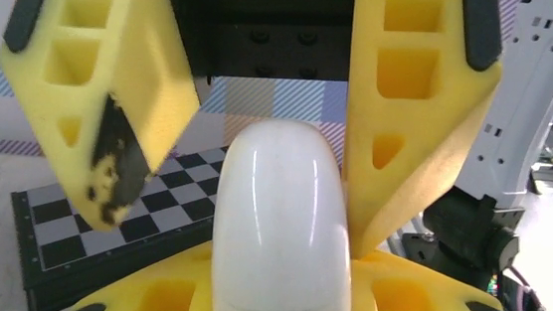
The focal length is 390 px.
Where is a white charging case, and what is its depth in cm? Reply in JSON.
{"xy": [281, 243], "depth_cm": 5.2}
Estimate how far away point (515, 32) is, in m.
0.36
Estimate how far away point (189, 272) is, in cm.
6.9
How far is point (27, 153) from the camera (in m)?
0.74
